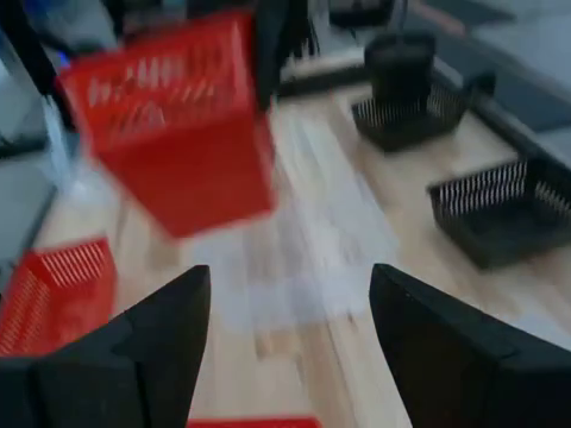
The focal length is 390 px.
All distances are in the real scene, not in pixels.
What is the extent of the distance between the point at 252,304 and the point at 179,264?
124mm

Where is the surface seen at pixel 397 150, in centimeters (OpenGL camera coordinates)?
(17.4, 9.9, -62.0)

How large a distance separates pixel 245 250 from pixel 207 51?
12.74 inches

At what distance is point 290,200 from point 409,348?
48.0cm

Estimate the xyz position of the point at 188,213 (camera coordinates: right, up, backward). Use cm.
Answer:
(-6.2, 0.0, -24.1)

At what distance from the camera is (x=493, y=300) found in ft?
1.33

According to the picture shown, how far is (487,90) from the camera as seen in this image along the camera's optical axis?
71.2cm

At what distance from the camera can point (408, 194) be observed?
0.54m

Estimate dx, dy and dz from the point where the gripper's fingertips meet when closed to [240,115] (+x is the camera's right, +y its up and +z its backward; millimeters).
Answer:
(-24, 69, -87)

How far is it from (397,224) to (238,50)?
13.92 inches

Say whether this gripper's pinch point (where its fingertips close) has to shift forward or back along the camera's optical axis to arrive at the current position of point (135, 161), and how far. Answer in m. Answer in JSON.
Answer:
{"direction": "forward", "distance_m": 0.090}

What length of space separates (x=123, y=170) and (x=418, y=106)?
2.060 ft

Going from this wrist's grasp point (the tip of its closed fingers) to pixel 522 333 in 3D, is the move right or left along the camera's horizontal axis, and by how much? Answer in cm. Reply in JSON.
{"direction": "right", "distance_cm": 4.0}

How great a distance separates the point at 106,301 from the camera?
0.44 m

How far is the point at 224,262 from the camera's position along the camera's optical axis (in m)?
0.49

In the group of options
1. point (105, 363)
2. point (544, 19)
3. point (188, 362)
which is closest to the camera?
point (105, 363)

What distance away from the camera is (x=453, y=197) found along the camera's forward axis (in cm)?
48.0

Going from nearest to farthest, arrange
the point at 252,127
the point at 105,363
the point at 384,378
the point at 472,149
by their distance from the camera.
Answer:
the point at 105,363 → the point at 252,127 → the point at 384,378 → the point at 472,149

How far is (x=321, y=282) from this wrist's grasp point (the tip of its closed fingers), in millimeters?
344

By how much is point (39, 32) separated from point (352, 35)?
732mm

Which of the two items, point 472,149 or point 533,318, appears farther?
point 472,149

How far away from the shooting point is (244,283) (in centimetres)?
45.9

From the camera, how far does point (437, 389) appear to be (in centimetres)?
7.7

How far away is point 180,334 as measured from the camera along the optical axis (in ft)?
0.24

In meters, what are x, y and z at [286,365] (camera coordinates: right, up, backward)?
(0.000, -0.148, -0.376)

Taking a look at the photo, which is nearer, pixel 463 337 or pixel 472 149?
pixel 463 337
